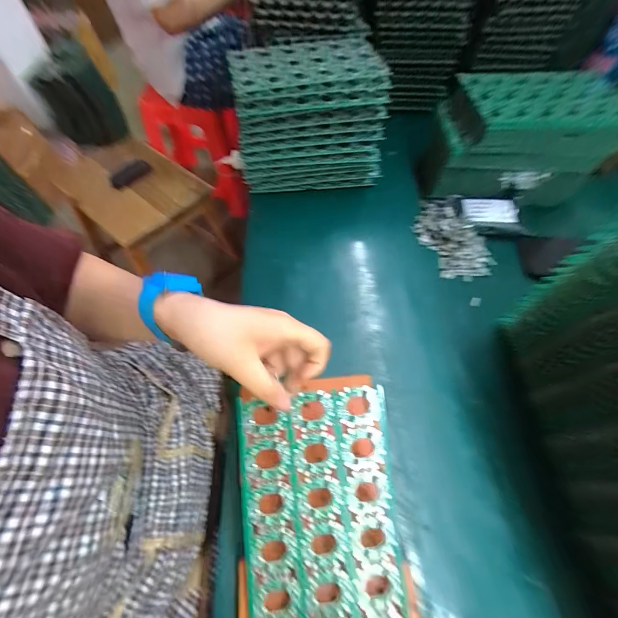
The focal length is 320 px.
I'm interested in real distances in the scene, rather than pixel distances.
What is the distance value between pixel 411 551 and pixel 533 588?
10.4cm

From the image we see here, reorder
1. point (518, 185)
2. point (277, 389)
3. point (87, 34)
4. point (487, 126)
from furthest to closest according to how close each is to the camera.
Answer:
point (87, 34)
point (518, 185)
point (487, 126)
point (277, 389)

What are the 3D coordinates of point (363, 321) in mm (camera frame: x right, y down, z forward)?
(68, 15, 397)

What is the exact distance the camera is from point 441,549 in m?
0.28

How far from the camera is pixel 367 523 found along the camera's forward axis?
25.5cm

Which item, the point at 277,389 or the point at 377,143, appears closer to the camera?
the point at 277,389

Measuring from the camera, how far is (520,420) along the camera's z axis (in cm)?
34.2

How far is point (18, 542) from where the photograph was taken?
6.75 inches

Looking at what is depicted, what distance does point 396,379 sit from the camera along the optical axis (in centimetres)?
36.1

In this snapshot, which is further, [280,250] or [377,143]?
[280,250]

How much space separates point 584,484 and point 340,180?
18.43 inches

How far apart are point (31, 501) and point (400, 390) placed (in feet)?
1.03

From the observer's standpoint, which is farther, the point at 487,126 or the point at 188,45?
the point at 188,45

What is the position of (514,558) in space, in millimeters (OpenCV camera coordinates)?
(182, 220, 281)

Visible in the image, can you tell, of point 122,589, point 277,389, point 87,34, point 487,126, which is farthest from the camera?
point 87,34

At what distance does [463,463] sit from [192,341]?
28.8cm

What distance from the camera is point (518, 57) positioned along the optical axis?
60.1cm

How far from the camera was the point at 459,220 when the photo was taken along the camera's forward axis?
0.46m

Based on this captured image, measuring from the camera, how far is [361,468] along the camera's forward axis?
26.2 centimetres

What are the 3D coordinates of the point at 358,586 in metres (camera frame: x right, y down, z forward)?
(0.038, 0.216, 0.247)

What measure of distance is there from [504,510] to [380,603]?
0.472 ft

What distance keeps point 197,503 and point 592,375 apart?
0.40 metres

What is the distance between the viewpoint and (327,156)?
1.544 ft
